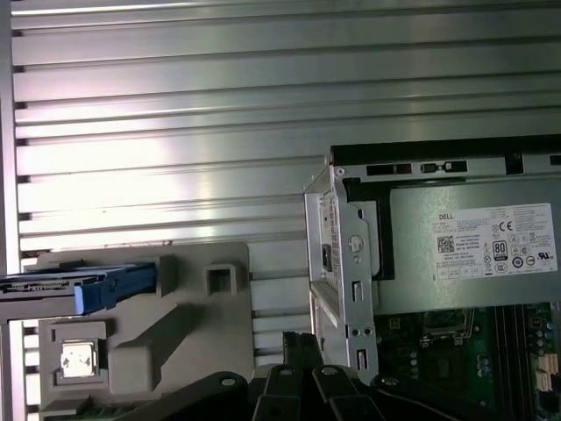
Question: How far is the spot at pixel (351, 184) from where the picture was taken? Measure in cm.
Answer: ~20.2 cm

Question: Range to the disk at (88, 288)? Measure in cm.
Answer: ~20.3 cm

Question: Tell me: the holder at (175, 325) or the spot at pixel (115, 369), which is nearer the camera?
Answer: The spot at pixel (115, 369)

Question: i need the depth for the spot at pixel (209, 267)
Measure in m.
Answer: ~0.321 m

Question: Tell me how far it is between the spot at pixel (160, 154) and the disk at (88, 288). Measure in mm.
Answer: ~199 mm

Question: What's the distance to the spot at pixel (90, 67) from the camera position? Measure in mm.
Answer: ~372 mm

